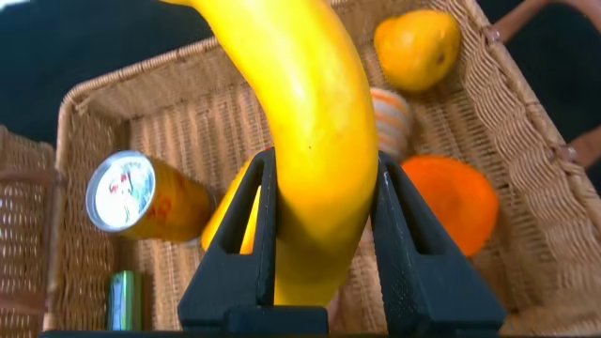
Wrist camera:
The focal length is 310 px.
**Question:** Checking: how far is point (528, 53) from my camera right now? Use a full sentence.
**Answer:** Point (528, 53) is at a depth of 12.0 inches.

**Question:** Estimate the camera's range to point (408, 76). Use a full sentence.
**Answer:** Point (408, 76) is at a depth of 10.8 inches.

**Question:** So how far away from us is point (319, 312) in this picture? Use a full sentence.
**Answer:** As far as I can tell, point (319, 312) is 2.4 inches from the camera.

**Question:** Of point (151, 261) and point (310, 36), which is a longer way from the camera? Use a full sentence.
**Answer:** Of point (151, 261) and point (310, 36), the one with the larger depth is point (151, 261).

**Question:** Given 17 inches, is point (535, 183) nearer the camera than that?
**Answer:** yes

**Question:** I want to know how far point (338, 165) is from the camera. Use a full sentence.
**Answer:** The depth at point (338, 165) is 3.7 inches.

